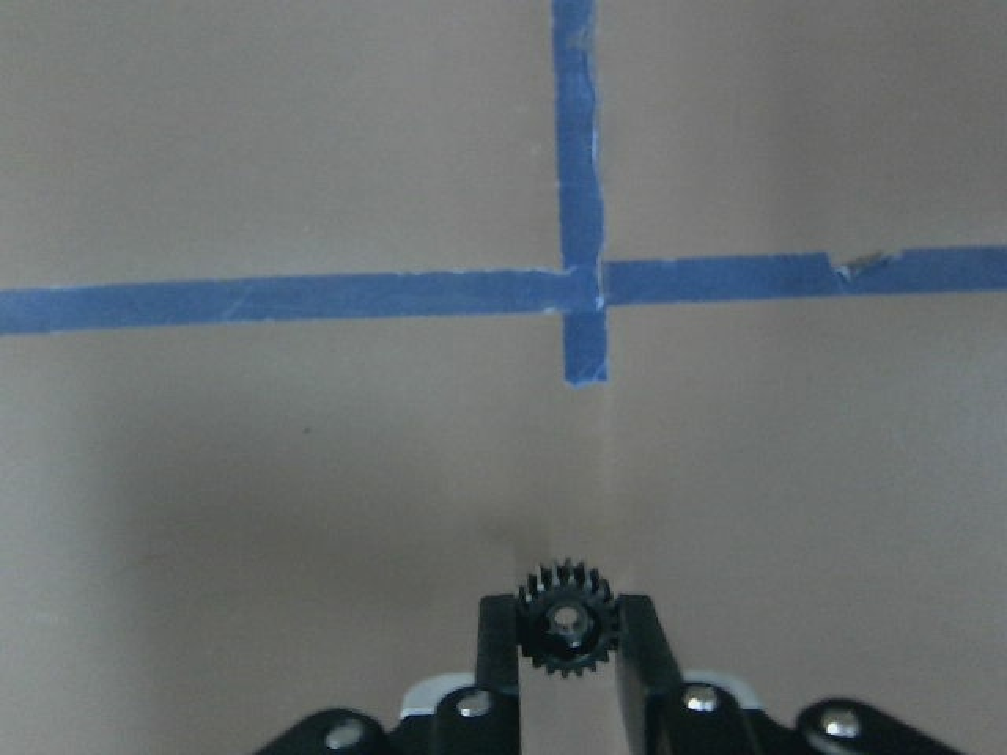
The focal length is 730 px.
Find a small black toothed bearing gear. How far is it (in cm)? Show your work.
Position in the image: (568, 606)
Endpoints: (518, 617), (617, 617)
Size in the image = 617 - 518 = 99 px
Real size: about 2.0 cm
Distance from the camera = focal length * real size / size in the image = 730 * 2.0 / 99 = 14.7 cm
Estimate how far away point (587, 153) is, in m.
0.166
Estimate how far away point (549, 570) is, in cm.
15.5
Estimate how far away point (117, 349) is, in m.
0.174
